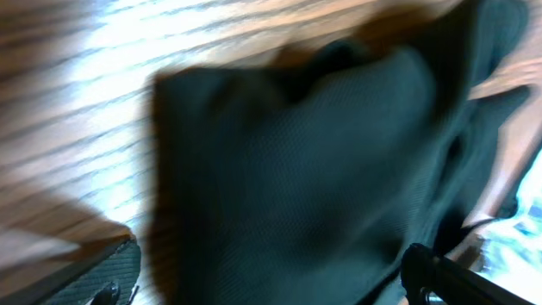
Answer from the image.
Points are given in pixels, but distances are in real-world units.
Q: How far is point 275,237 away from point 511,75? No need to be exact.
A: Approximately 29 cm
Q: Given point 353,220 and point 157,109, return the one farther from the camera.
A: Point 353,220
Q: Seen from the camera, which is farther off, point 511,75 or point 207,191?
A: Point 511,75
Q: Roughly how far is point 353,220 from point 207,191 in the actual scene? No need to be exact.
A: Approximately 6 cm
